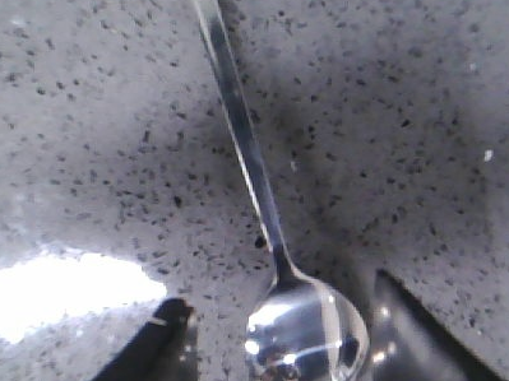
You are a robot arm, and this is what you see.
(1) From the wrist camera view, how far is the spoon at pixel (308,337) from the fingertips? Tell me briefly.
Solution: 7.7 cm, roughly.
